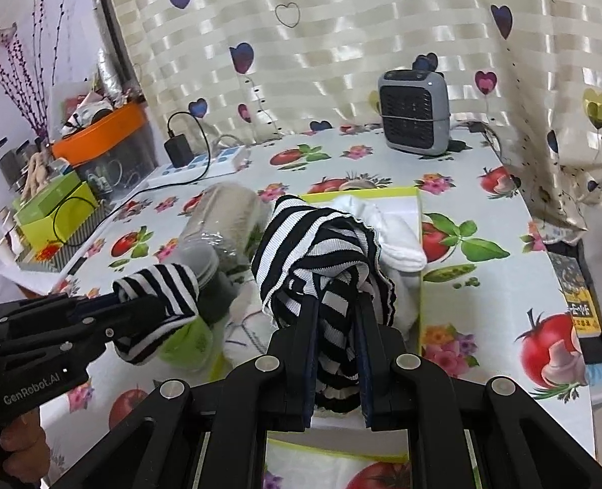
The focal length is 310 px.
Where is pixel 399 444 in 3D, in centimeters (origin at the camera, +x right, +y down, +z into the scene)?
(5.6, 12.4, 15.4)

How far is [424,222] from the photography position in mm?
334

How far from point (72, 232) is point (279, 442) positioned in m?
0.679

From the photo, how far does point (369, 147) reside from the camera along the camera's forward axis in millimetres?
523

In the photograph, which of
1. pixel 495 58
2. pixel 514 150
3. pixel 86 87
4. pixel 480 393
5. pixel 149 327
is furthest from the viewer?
pixel 86 87

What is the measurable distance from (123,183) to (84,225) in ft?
0.583

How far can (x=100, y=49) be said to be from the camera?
597mm

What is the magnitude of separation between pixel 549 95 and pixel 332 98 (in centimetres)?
41.3

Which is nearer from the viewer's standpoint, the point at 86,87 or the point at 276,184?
the point at 276,184

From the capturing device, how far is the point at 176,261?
30.9 cm

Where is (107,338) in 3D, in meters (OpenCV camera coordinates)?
(-0.104, 0.051, 0.137)

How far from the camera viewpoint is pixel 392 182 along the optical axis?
0.416 metres

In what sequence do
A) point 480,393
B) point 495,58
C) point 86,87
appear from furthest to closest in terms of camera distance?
point 86,87, point 495,58, point 480,393

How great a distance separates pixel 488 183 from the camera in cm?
35.1

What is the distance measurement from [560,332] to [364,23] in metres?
0.558

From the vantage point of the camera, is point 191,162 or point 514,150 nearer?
point 514,150

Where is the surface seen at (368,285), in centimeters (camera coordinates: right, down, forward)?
(2.5, 1.5, 11.4)

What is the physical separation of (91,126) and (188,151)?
0.265 metres

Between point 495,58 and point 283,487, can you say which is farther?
point 495,58

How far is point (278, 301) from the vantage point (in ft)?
0.378

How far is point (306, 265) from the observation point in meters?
0.110

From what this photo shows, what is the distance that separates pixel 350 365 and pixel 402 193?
0.274 m

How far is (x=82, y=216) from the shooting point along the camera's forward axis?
62.2cm
